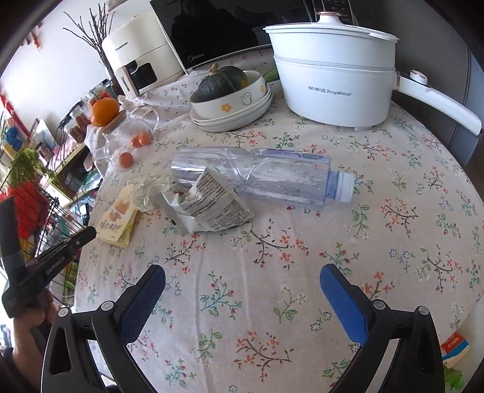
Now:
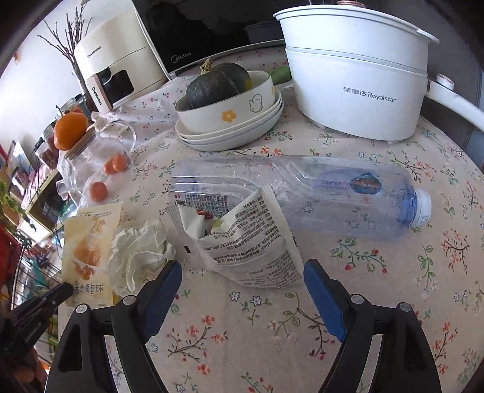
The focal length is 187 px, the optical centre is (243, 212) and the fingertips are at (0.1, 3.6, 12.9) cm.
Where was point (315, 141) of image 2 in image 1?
[289, 127]
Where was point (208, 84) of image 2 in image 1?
[213, 84]
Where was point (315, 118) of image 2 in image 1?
[293, 109]
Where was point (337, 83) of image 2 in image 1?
[304, 83]
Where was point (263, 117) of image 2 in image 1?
[251, 109]
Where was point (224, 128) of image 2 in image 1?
[223, 116]
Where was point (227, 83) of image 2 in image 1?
[227, 84]
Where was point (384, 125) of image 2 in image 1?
[345, 114]
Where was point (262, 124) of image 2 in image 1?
[251, 113]
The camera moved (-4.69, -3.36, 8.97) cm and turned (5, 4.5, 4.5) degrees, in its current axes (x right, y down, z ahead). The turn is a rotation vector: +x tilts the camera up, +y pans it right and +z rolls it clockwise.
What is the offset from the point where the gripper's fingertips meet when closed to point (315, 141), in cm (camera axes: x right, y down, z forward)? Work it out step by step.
Match in image 1: (289, 127)
Lens distortion: noticeable, but triangulation still works here
Corrected for the turn = (289, 127) rotated by (-5, -4.5, -4.5) degrees = (267, 144)
Shift in x = 267 - 315 = -48 px
Pixels from centre = 267 - 243 = 24 px
Depth = (focal length * move right - pixels from centre * move ahead) / shift = (187 * (-4.69) - 24 * 8.97) / (-48) = (-877.03 - 215.28) / (-48) = -1092.31 / (-48) = 22.8 cm
Right of the camera ≈ 9.8 cm
Down from the camera ≈ -9.6 cm
From the fingertips = (right, down, depth) - fingertips = (9.8, -9.6, 22.8) - (0.1, 3.6, 12.9) = (9.7, -13.2, 9.9) cm
If I closed now, would that point be between the fingertips? no
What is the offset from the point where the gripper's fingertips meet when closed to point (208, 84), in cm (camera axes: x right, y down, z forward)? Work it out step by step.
Match in image 1: (213, 84)
Lens distortion: too large to triangulate
Depth ≈ 19.8 cm
Right of the camera ≈ -4.5 cm
Down from the camera ≈ -16.7 cm
From the fingertips = (right, down, depth) - fingertips = (-4.5, -16.7, 19.8) - (0.1, 3.6, 12.9) = (-4.6, -20.3, 6.9) cm
If I closed now, would that point be between the fingertips? no
